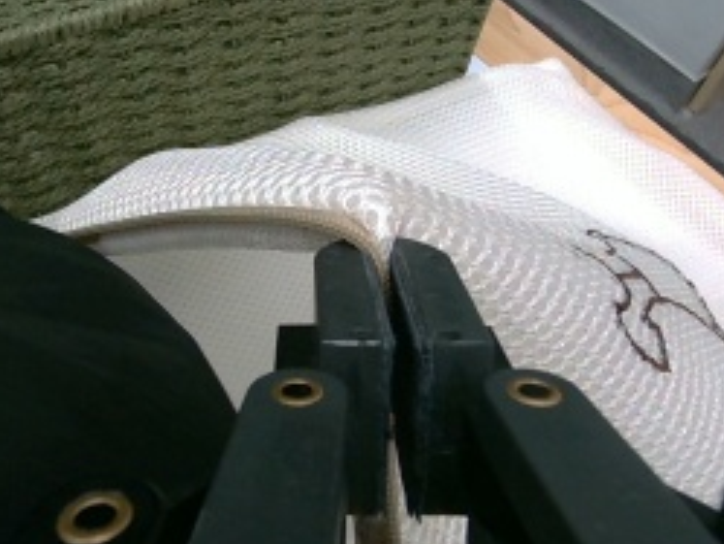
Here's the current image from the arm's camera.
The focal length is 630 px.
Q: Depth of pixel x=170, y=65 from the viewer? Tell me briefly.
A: It's about 0.261 m away.
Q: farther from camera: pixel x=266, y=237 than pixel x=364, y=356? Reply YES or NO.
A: YES
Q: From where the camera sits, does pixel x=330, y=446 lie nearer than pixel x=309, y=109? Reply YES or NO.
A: YES
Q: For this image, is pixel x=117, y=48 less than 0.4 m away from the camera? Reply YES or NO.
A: YES
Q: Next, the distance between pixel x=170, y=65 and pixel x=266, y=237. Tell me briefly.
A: It comes to 0.156 m.
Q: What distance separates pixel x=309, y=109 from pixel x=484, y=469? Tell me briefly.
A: That's roughly 0.286 m.
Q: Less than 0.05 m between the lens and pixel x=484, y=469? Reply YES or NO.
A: NO
